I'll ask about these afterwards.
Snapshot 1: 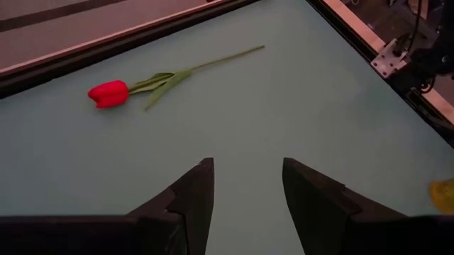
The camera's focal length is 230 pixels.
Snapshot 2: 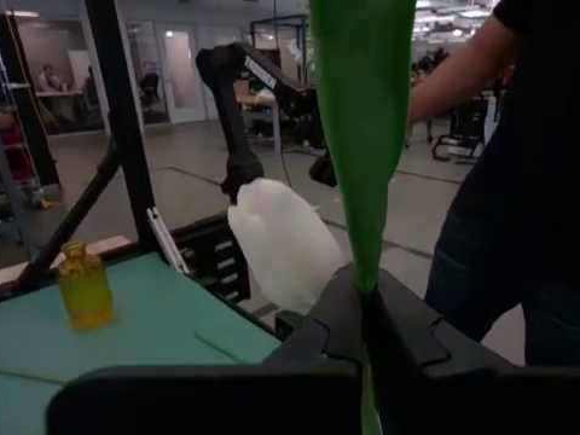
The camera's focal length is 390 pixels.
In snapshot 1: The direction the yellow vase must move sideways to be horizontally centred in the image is left.
